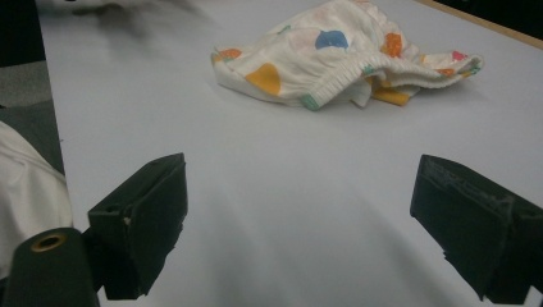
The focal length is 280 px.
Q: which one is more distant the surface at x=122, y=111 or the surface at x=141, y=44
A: surface at x=141, y=44
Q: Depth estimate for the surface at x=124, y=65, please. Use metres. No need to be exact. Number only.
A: 0.27
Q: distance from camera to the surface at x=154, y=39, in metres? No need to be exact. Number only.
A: 0.31
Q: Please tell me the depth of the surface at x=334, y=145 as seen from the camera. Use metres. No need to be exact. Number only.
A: 0.21
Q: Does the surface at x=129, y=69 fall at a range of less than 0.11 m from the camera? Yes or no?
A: No.
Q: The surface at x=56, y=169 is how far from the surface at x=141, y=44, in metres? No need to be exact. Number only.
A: 0.16
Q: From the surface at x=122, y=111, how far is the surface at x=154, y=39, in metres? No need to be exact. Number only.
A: 0.13
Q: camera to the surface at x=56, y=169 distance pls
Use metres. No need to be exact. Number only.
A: 0.23
